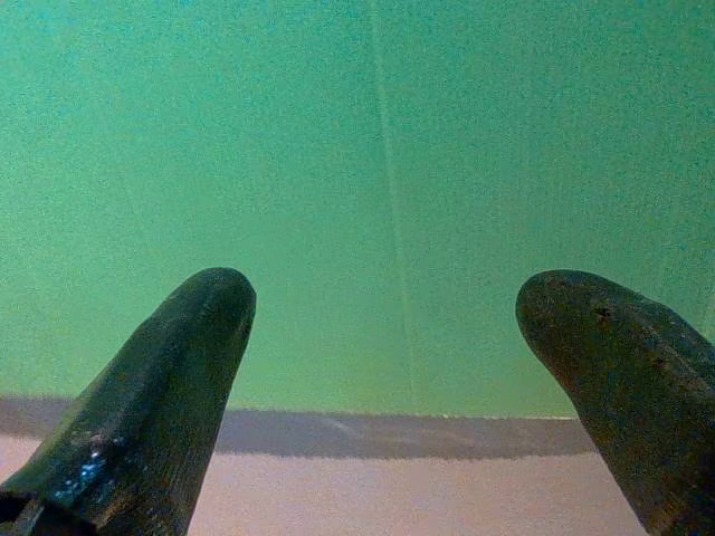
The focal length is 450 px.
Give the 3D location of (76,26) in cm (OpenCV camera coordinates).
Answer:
(-11.1, -9.4, 17.9)

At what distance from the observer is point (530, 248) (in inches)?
7.30

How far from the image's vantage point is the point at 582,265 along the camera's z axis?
0.185m

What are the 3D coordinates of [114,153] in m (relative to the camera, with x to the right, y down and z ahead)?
(-0.110, -0.049, 0.203)

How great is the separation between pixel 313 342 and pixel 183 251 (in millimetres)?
78

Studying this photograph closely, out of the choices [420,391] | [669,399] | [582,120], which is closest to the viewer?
[669,399]

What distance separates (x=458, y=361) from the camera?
0.720ft

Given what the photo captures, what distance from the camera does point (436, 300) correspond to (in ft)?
0.675

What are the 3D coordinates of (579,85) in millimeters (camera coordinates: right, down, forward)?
(76, -61, 155)

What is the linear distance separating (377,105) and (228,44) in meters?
0.061

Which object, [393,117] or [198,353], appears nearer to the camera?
[198,353]

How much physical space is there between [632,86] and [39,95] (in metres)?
0.236

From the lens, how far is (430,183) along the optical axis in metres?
0.181

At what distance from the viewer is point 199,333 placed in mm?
73

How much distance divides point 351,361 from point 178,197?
0.116m

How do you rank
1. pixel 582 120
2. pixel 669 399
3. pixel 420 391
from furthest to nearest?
pixel 420 391
pixel 582 120
pixel 669 399

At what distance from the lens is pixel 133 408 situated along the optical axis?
0.058 metres

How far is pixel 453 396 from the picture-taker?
23.3 cm

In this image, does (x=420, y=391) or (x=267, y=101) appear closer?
(x=267, y=101)

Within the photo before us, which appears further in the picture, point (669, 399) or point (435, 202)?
point (435, 202)

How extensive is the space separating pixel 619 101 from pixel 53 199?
25.1 centimetres

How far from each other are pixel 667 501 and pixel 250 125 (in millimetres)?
174

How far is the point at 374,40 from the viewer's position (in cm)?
16.1
